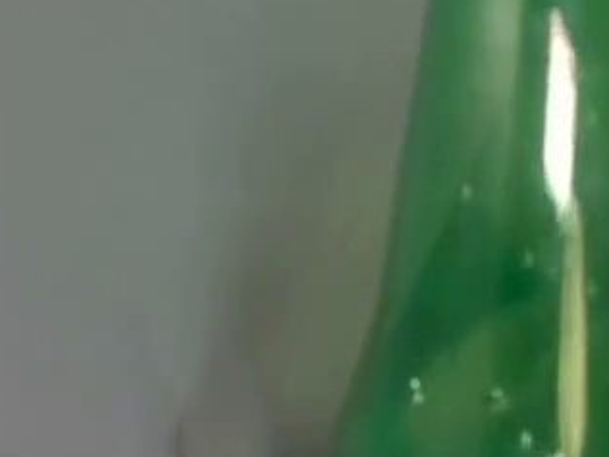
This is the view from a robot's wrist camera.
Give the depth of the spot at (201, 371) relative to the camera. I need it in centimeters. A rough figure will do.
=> 12 centimeters
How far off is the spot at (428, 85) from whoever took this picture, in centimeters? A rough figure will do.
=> 12 centimeters
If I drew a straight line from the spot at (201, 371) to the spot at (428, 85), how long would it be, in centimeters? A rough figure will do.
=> 4 centimeters
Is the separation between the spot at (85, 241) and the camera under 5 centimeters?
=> No
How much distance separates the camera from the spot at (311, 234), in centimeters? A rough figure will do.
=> 12 centimeters
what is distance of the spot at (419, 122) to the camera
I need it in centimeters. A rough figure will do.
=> 12 centimeters
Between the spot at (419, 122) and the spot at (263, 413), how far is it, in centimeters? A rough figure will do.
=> 3 centimeters
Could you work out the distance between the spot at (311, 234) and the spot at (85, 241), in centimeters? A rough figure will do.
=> 2 centimeters
